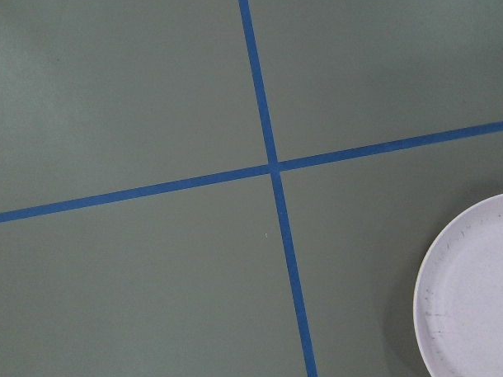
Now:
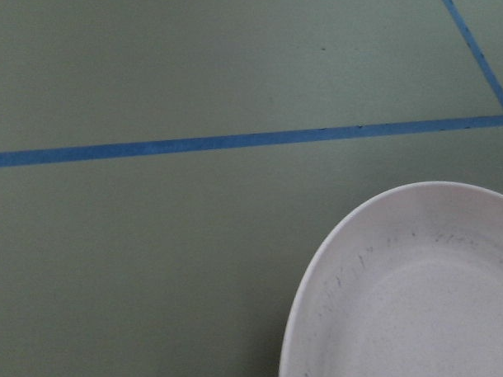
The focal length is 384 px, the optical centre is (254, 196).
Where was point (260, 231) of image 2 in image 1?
[459, 198]
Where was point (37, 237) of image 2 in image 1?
[336, 207]
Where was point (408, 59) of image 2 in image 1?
out of view
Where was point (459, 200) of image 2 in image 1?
out of view
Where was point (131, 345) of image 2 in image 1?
[392, 261]
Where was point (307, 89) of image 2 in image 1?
[492, 88]
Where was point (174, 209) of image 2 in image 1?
[407, 187]
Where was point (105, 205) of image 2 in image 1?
[368, 186]
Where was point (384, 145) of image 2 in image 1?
out of view
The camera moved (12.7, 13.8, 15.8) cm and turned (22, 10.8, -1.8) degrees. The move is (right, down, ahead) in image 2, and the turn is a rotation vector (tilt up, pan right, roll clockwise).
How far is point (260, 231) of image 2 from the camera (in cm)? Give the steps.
In image 1: (459, 198)
Lens distortion: small
Without the rotation = (459, 198) rotated by (-22, -10.8, 1.8) degrees = (383, 353)
Disparity in x = 383 - 260 = 123 px
Pixels from centre = 383 - 254 = 129 px
Depth = (focal length · move right - pixels from centre · move ahead) / disparity = (384 · 12.7 - 129 · 15.8) / 123 = (4876.8 - 2038.2) / 123 = 2838.6 / 123 = 23.1 cm
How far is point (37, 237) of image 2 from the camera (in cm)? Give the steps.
In image 1: (336, 207)
Lens distortion: small
Without the rotation = (336, 207) rotated by (-22, -10.8, 1.8) degrees = (263, 364)
Disparity in x = 263 - 37 = 226 px
Pixels from centre = 263 - 254 = 9 px
Depth = (focal length · move right - pixels from centre · move ahead) / disparity = (384 · 12.7 - 9 · 15.8) / 226 = (4876.8 - 142.2) / 226 = 4734.6 / 226 = 20.9 cm
